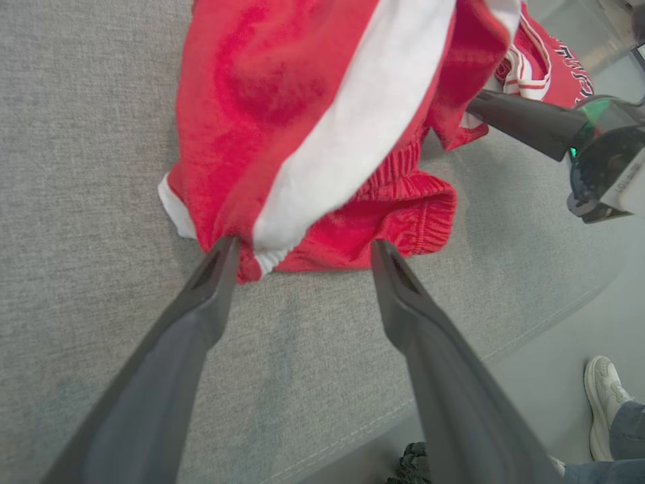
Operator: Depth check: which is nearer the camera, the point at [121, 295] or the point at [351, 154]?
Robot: point at [351, 154]
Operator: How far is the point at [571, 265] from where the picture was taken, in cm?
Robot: 34.0
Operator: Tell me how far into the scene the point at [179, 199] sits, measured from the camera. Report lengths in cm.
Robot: 12.8
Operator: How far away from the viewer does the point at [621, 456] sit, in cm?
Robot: 69.6
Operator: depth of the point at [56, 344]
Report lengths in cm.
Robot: 10.2
